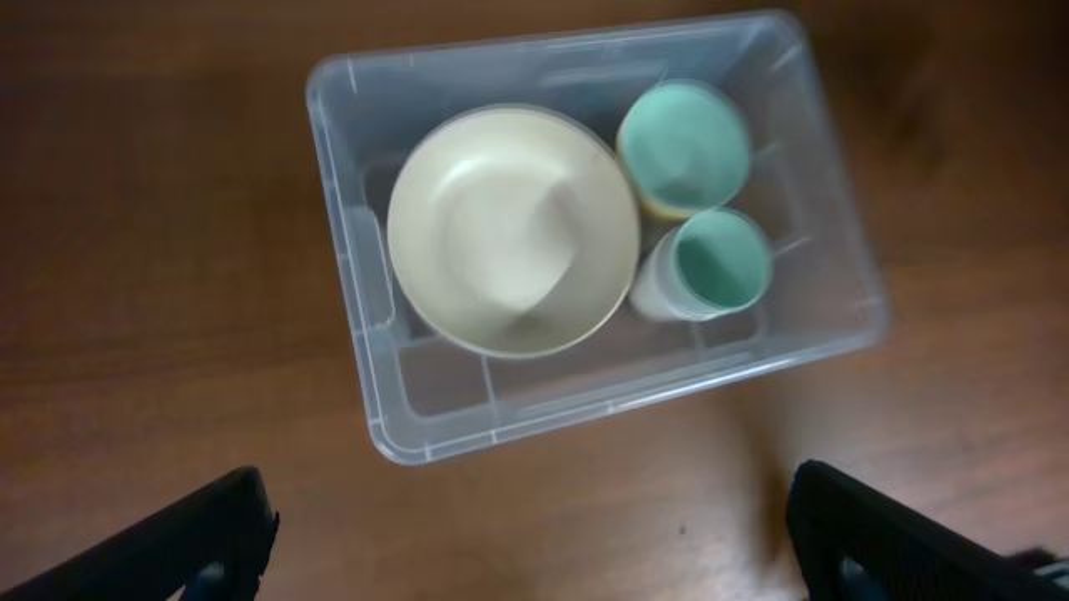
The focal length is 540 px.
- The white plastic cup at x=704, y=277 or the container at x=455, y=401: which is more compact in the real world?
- The white plastic cup.
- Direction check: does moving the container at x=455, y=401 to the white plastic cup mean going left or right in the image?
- Right.
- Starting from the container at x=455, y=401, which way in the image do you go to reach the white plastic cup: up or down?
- Up.
